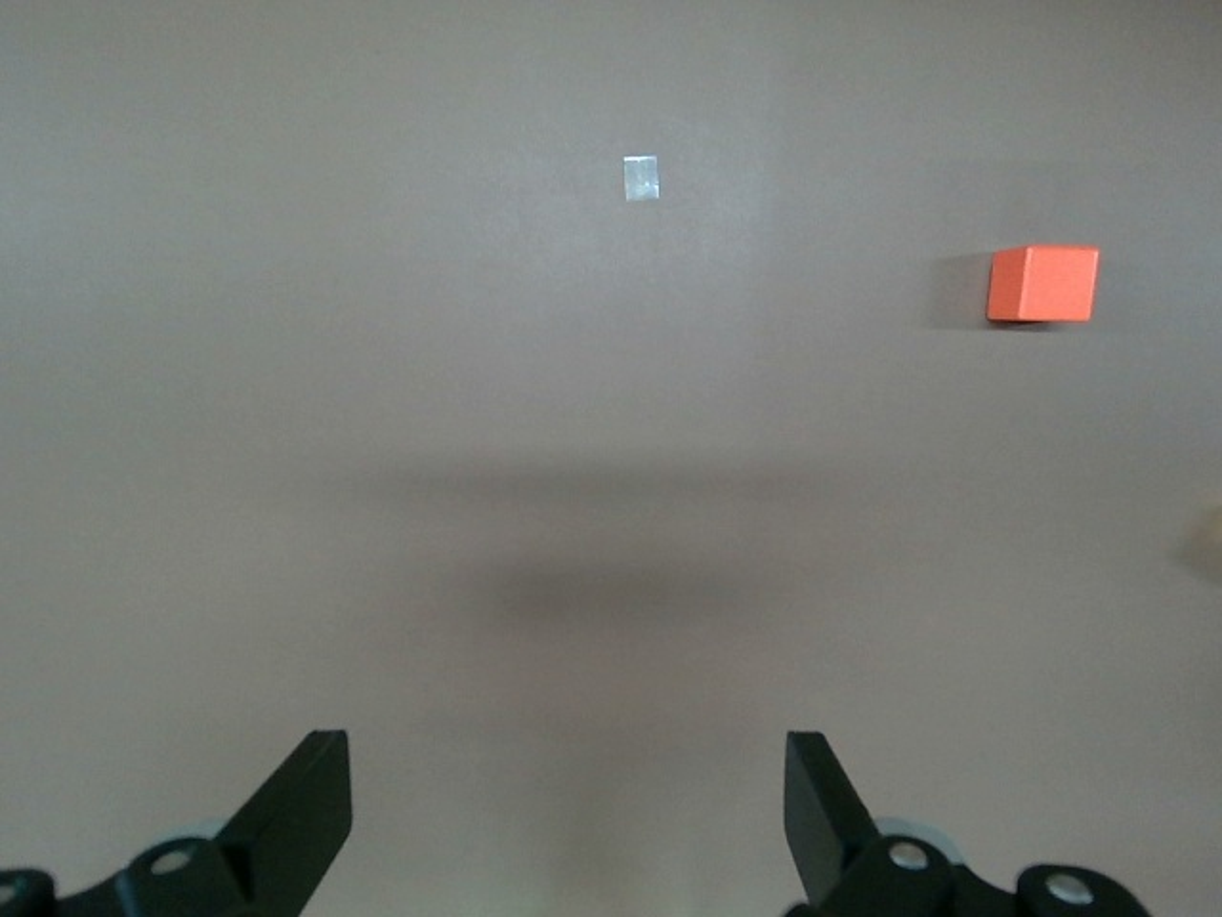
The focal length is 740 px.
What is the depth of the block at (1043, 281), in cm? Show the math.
Actual span ≈ 5.0 cm
Opposite edges: (1041, 322), (1045, 246)
Span in pixels = √((1045 − 1041)² + (322 − 246)²) = 76 px
Distance from the camera = focal length × actual span / span in pixels = 740 × 5.0 / 76 = 48.7 cm
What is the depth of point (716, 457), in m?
0.572
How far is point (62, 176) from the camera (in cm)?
53.0
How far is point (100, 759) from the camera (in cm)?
63.3
